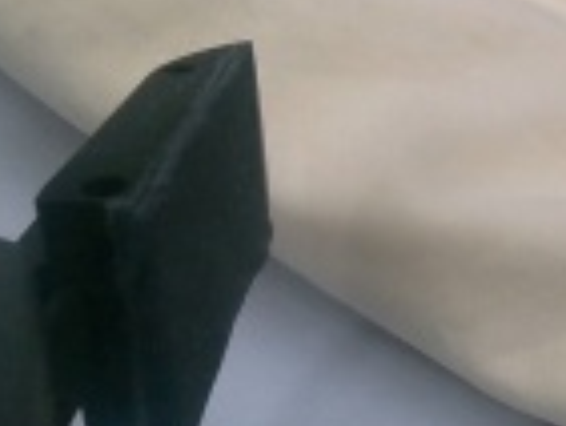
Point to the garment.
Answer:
[455, 30]

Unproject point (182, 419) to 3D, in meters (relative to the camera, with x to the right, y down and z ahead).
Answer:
(-0.009, 0.020, 0.088)

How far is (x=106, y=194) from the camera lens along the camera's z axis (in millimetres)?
82

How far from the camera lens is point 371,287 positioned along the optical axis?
168 millimetres

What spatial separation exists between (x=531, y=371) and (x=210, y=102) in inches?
3.73

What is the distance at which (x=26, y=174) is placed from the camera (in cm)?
18.4

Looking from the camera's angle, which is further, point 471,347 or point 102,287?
point 471,347

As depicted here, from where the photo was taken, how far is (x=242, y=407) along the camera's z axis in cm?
16.7

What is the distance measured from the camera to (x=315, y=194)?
16.6 centimetres

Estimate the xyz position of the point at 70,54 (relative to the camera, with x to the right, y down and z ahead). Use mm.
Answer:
(-39, -30, 174)

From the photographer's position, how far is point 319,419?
167 millimetres

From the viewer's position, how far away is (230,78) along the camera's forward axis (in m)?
0.101

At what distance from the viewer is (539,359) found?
0.161 meters

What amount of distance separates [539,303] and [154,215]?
0.334 ft

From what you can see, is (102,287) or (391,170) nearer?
(102,287)
